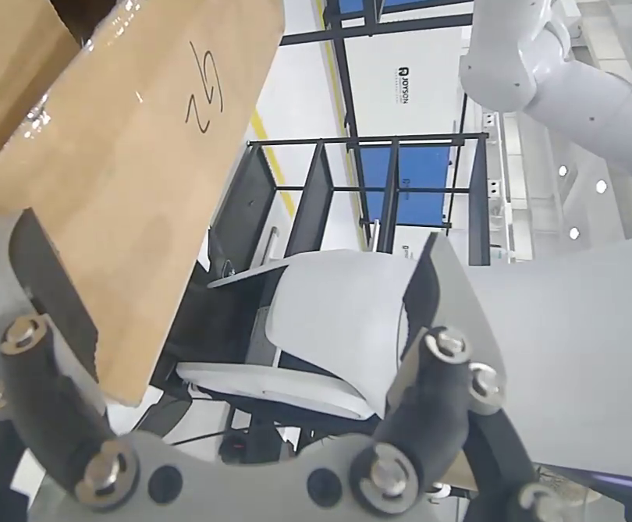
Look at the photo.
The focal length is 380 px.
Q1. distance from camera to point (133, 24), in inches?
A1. about 4.9 inches

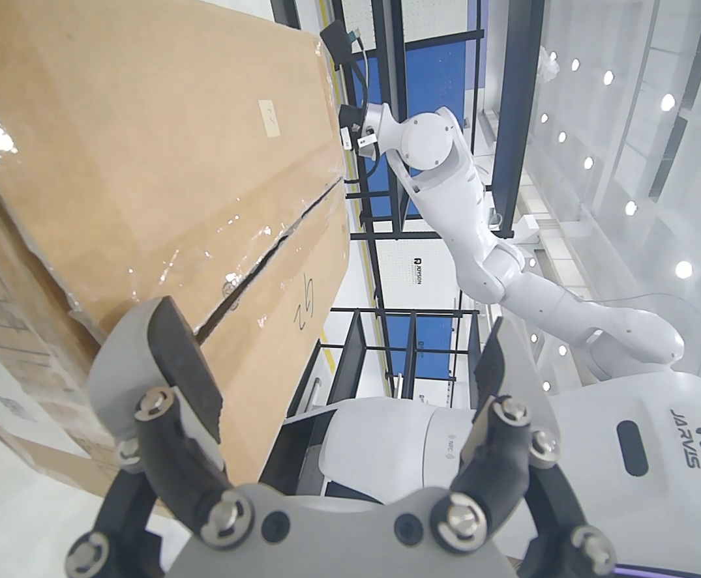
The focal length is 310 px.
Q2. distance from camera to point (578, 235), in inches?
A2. about 177.3 inches

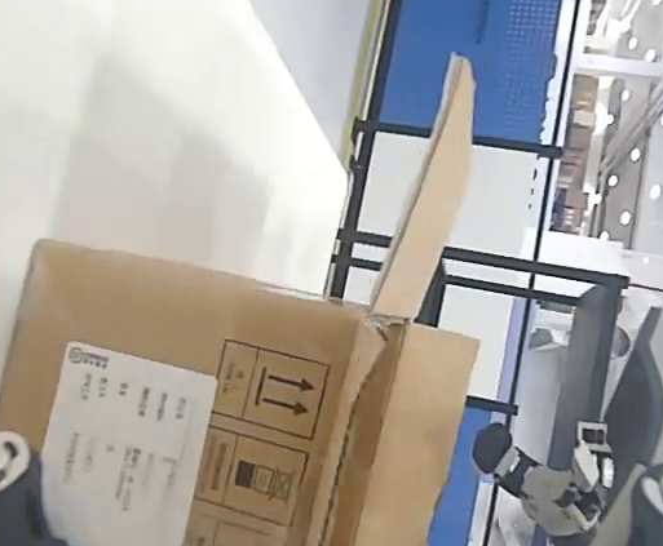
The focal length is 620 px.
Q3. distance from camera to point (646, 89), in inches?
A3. about 267.8 inches

